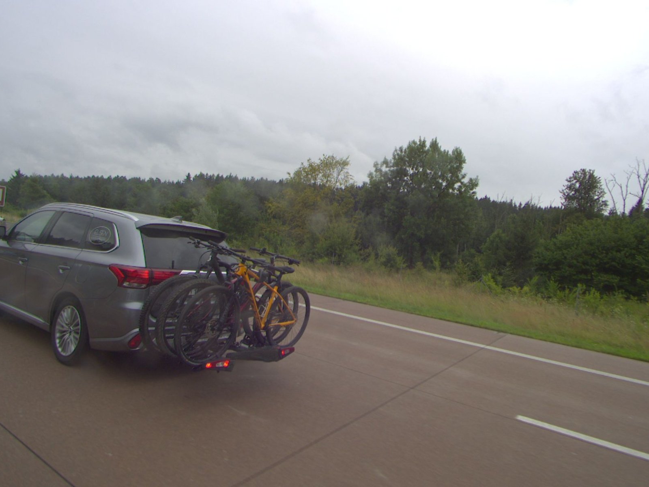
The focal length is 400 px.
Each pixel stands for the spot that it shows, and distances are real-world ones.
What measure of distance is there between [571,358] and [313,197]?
38.1 m

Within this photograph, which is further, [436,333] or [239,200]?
[239,200]

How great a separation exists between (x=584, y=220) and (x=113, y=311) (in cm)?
3794

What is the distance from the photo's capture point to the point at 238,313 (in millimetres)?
3102

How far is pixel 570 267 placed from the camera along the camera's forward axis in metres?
30.3

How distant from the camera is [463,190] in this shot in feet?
127

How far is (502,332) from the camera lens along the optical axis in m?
10.5

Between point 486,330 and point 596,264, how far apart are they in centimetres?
2538

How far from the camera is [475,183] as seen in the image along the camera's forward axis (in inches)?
1516

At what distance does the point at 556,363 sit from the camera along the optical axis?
7.23 m

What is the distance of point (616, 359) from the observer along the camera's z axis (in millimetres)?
8680

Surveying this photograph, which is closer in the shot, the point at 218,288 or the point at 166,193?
the point at 218,288

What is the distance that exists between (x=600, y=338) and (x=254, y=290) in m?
13.5

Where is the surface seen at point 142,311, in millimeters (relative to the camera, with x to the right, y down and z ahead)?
(-1547, 565, 3520)

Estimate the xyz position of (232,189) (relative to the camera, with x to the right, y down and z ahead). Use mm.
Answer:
(-10770, -6134, 48351)

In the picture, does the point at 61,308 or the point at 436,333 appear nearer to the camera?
the point at 61,308

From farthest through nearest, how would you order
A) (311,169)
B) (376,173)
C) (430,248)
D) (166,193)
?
(166,193), (311,169), (376,173), (430,248)

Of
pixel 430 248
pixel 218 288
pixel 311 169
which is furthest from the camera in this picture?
pixel 311 169

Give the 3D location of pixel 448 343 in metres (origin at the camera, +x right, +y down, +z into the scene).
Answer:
(2.55, 1.97, 8.01)

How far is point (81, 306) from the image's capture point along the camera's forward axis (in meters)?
4.11

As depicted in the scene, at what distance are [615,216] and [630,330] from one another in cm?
2210

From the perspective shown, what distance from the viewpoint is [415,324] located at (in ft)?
32.7

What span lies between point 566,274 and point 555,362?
28519 mm
